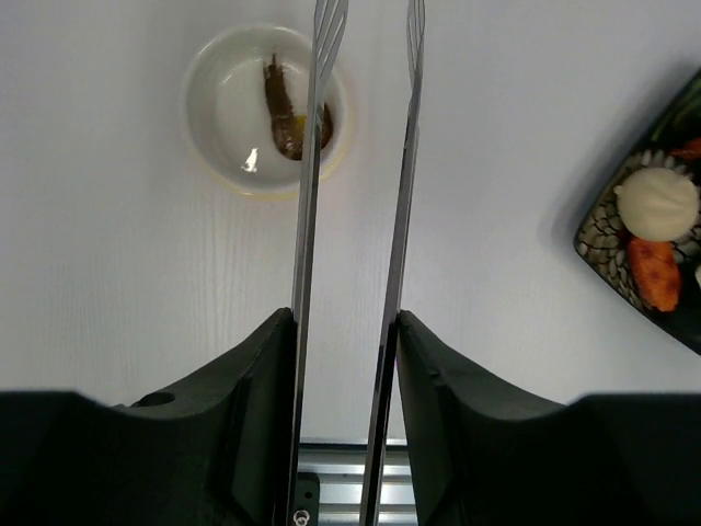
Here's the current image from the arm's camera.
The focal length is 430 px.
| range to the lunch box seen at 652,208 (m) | 0.314 |
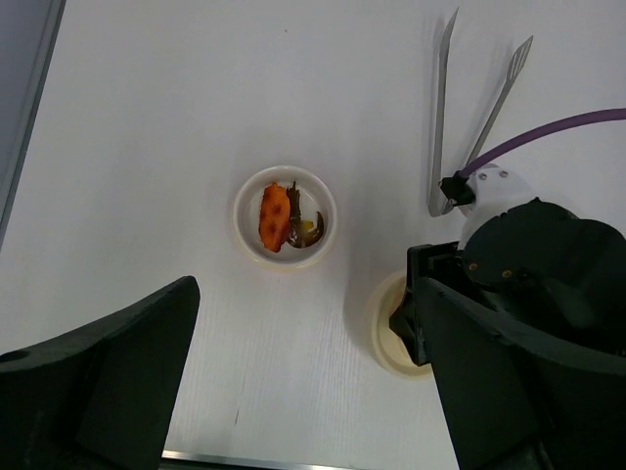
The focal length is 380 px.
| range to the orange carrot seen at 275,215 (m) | 0.414 |
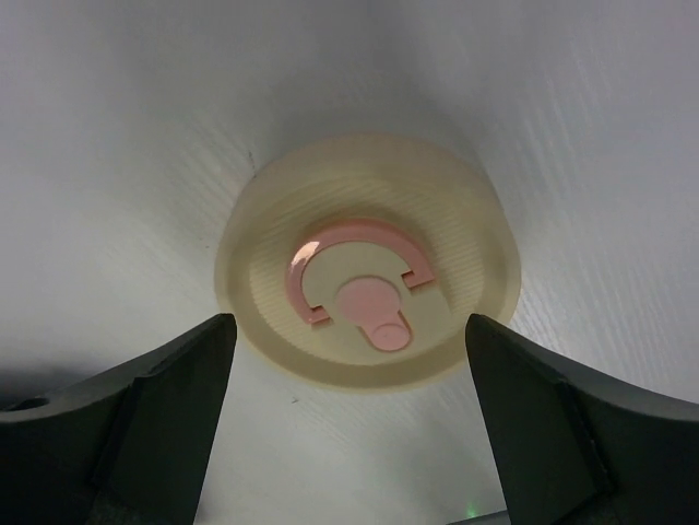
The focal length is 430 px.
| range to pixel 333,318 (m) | 0.172 |
